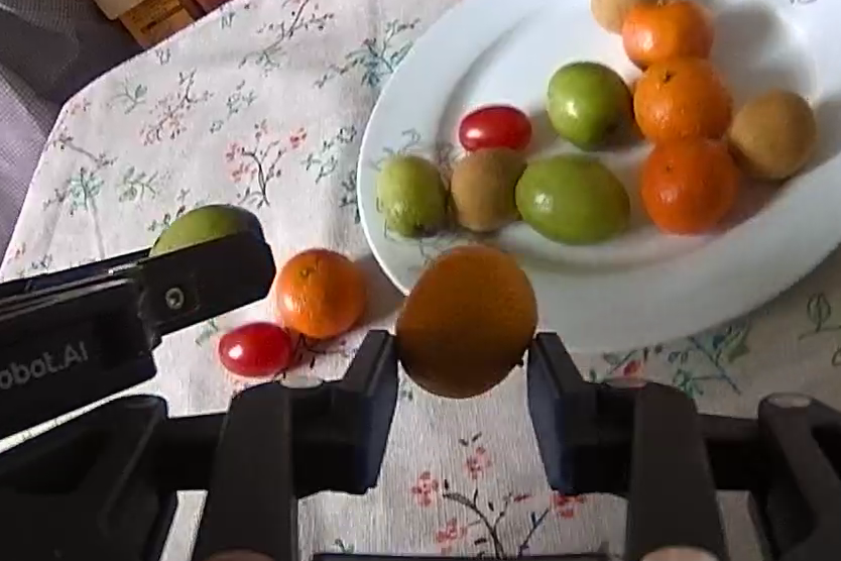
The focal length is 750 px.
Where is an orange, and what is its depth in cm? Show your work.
Pixel: (689, 180)
Edges: (640, 186), (737, 186)
Size in the image = 737 − 640 = 97 px
Actual size ≈ 2.9 cm
Distance from the camera = focal length × actual size ÷ size in the image = 750 × 2.9 ÷ 97 = 22.4 cm
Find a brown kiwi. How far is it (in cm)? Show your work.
Pixel: (487, 175)
Edges: (449, 184), (514, 193)
Size in the image = √((514 − 449)² + (193 − 184)²) = 66 px
Actual size ≈ 2.2 cm
Distance from the camera = focal length × actual size ÷ size in the image = 750 × 2.2 ÷ 66 = 25.0 cm
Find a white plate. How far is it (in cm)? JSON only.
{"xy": [796, 20], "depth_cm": 25.5}
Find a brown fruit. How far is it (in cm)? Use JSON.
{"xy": [772, 129], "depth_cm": 20.8}
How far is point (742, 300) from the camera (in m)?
0.19
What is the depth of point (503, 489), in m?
0.20
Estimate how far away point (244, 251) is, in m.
0.17
